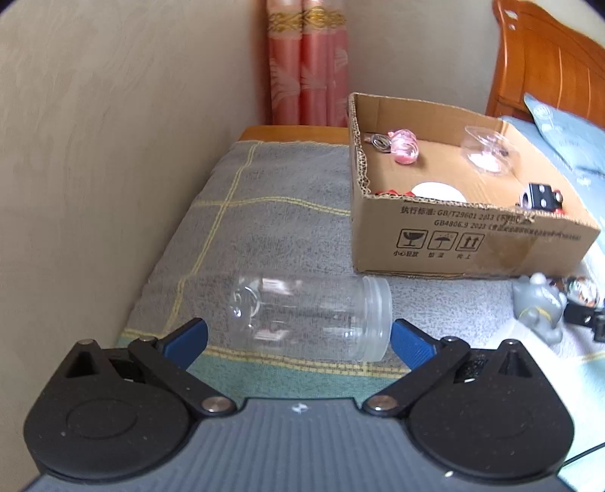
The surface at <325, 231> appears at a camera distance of 24.6 cm.
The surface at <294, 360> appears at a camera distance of 17.4 cm.
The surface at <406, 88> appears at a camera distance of 104.8 cm.
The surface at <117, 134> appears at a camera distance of 16.8 cm.
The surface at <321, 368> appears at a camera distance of 17.1 cm.
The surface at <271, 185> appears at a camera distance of 29.2 cm.
